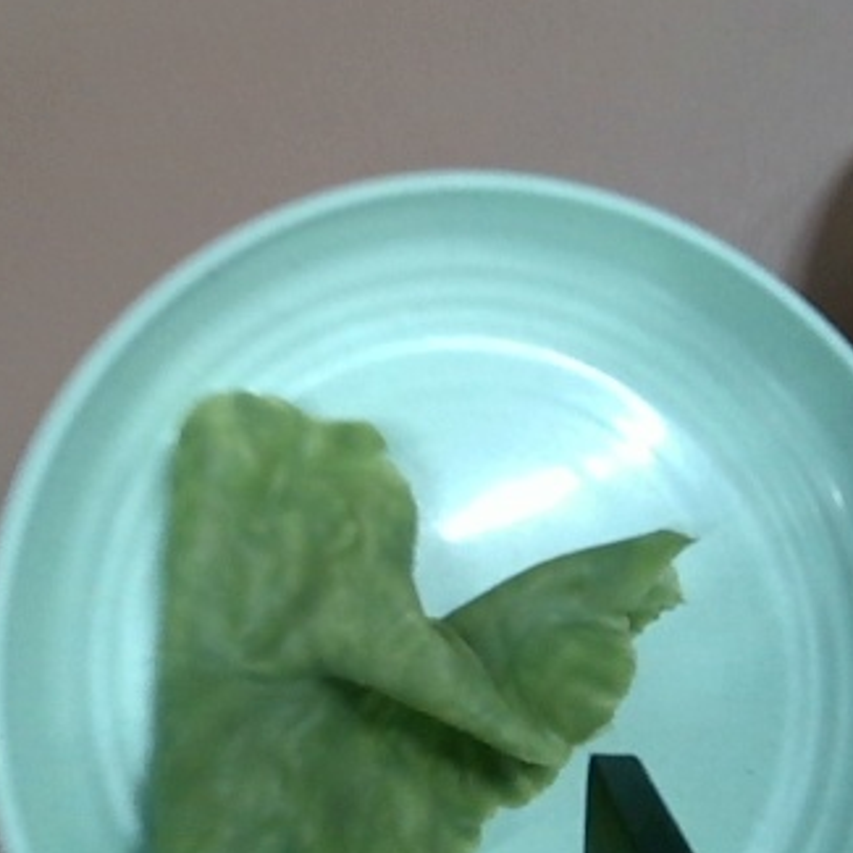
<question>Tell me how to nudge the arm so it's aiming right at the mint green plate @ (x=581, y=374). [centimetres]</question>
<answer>6.2 centimetres to the right, 6.6 centimetres up</answer>
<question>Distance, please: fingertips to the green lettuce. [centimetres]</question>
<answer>3.6 centimetres</answer>
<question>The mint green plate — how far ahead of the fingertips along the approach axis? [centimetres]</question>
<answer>7.4 centimetres</answer>
